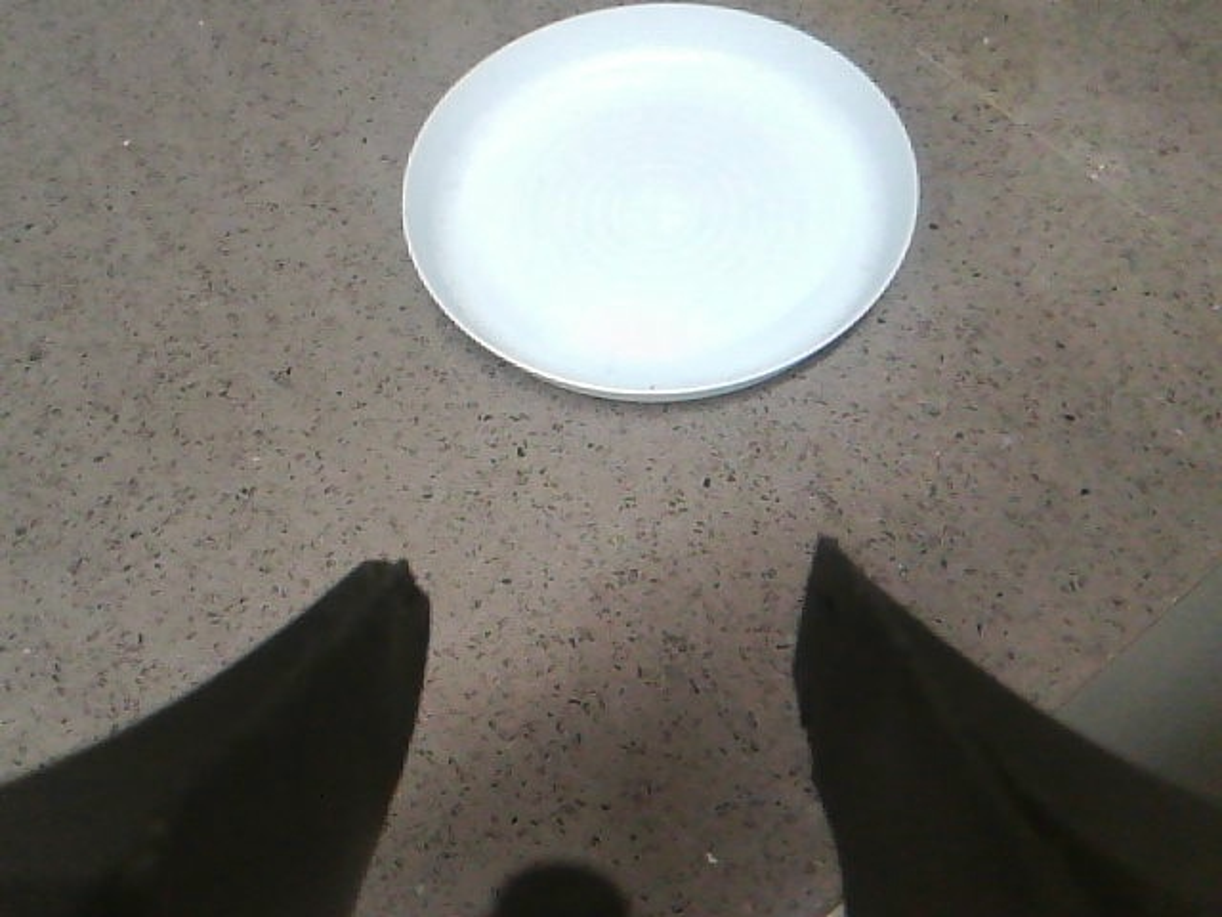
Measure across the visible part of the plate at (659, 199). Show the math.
Real span ~ 18.3 cm
Opposite edges: (403, 202), (917, 202)
Apparent span = 917 - 403 = 514 px
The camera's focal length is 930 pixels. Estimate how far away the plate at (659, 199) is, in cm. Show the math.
Depth = focal length * real span / apparent span = 930 * 18.3 / 514 = 33.1 cm
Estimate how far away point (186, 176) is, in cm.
38.0
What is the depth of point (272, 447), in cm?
31.5
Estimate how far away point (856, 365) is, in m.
0.317
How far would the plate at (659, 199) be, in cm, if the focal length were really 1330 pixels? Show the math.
Depth = focal length * real span / apparent span = 1330 * 18.3 / 514 = 47.4 cm
